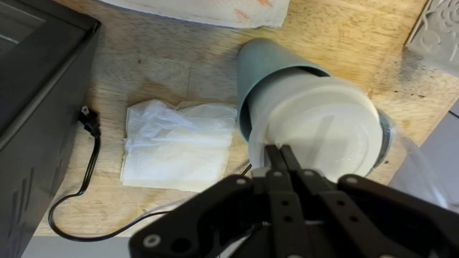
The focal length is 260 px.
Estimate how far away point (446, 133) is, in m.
0.440
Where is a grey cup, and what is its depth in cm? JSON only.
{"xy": [267, 59], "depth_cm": 21.9}
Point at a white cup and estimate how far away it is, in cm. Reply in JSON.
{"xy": [322, 133], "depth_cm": 16.5}
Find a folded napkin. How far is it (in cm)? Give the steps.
Position in the image: (175, 143)
Endpoints: (125, 140), (229, 150)
Span in pixels = √((229 - 125)² + (150 - 140)²) = 104 px
True span ≈ 14.6 cm
Depth = focal length × true span / span in pixels = 260 × 14.6 / 104 = 36.5 cm
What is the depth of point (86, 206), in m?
0.433
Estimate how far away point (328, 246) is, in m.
0.085
